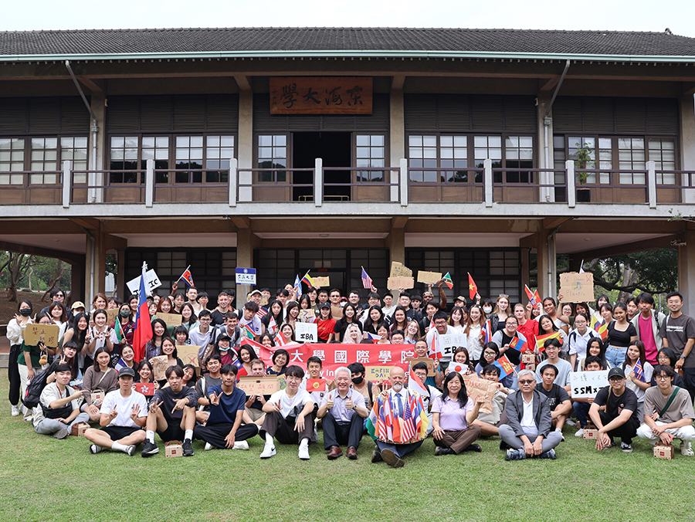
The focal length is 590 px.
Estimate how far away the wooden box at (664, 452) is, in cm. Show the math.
Edges: (653, 451), (674, 451)
Real span ~ 22.2 cm
Span in pixels = 674 - 653 = 21 px
Distance = focal length * real span / span in pixels = 590 * 22.2 / 21 = 623.7 cm
